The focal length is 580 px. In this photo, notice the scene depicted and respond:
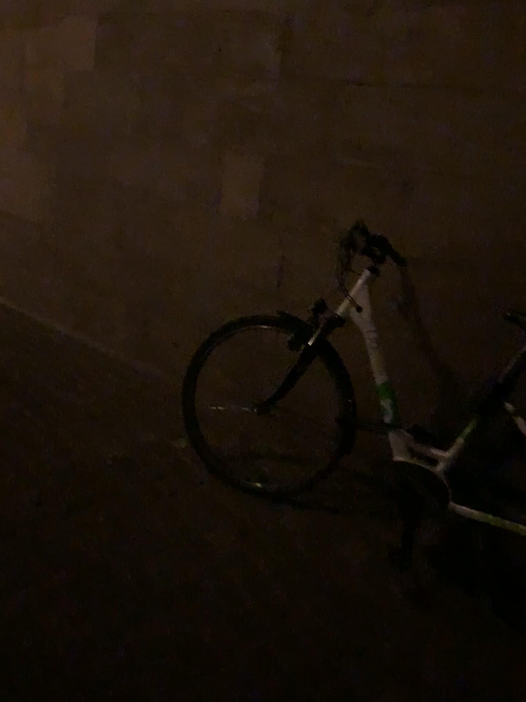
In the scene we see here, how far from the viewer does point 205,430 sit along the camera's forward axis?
274 cm

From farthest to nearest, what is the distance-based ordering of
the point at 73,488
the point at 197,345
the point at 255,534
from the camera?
the point at 197,345
the point at 73,488
the point at 255,534

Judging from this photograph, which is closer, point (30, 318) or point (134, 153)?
point (134, 153)

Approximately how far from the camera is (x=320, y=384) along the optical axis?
263cm

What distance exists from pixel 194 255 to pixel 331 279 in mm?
784

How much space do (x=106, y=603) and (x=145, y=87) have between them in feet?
7.84

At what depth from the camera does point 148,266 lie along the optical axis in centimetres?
312

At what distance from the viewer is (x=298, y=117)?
96.4 inches

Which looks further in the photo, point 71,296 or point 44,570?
point 71,296

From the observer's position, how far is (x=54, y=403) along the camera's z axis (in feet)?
9.09

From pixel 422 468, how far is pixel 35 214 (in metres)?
2.89

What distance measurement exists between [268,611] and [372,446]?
953mm

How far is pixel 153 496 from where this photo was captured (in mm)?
2197

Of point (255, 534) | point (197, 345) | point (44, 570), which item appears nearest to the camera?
point (44, 570)

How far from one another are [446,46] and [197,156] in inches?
48.3

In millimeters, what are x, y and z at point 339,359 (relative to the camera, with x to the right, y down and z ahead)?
(327, 67, 2449)

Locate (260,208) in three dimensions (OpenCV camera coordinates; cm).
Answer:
(-1, -61, 263)

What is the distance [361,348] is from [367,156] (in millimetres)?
784

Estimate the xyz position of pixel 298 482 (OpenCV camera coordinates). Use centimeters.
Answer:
(15, 57, 237)

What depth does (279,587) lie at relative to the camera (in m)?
1.82

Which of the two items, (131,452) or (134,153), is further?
(134,153)

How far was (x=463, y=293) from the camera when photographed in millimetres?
2152

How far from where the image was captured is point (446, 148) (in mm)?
2109
